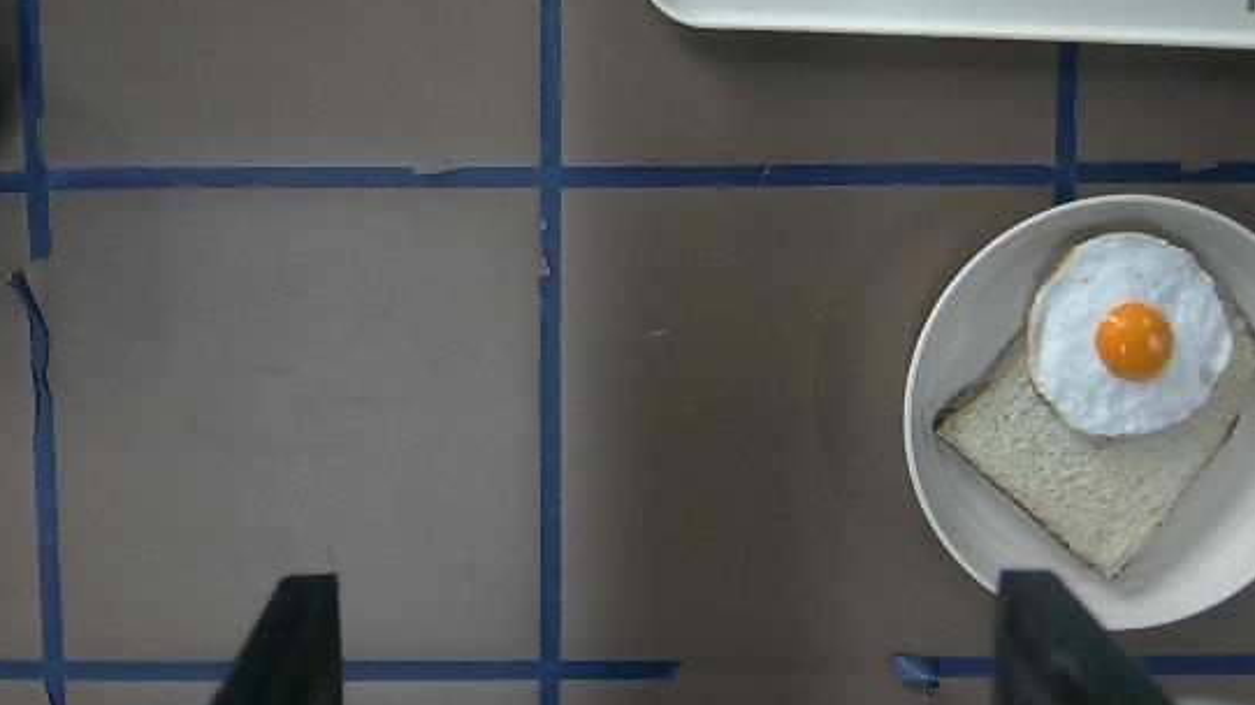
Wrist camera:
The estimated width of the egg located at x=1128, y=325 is 91 mm.
